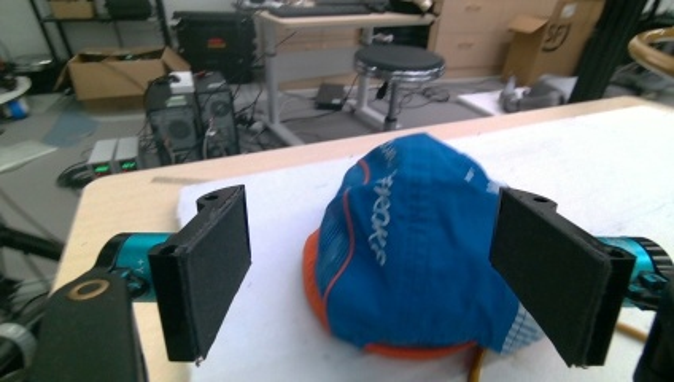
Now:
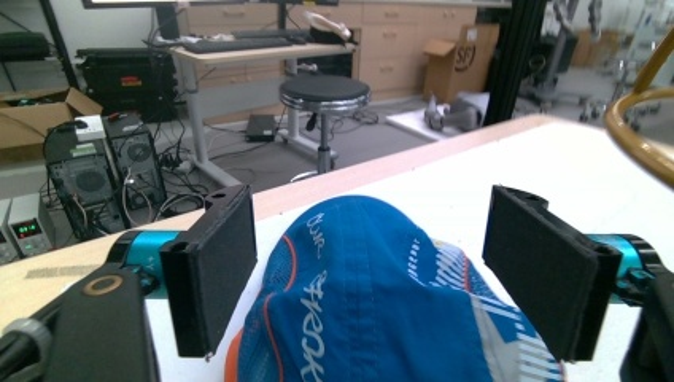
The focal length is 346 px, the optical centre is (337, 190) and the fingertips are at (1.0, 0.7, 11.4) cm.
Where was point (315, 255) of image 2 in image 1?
[385, 166]
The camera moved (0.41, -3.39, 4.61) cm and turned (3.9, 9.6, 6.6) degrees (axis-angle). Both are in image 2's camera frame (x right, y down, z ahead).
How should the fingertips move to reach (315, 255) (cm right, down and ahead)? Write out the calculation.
In image 1: (385, 166)
Lens distortion: small
With the camera's turn undone = (385, 166) rotated by (-3.9, -9.6, -6.6) degrees = (325, 188)
Shift in y = 188 - 255 = -67 px
Pixels from centre = 188 - 190 = -2 px
Depth = (focal length × move down - pixels from centre × move ahead) / shift = (346 × (-3.39) - (-2) × 4.61) / (-67) = (-1172.94 - (-9.22)) / (-67) = -1163.72 / (-67) = 17.4 cm
Right of the camera = (x - centre x) × depth / focal length = (315 - 337) × 17.4 / 346 = -1.1 cm
Down from the camera = (y - centre y) × depth / focal length = (255 - 190) × 17.4 / 346 = 3.3 cm
From the fingertips = (right, down, depth) - fingertips = (-1.1, 3.3, 17.4) - (1.0, 0.7, 11.4) = (-2.1, 2.6, 6.0) cm
Between the fingers? no
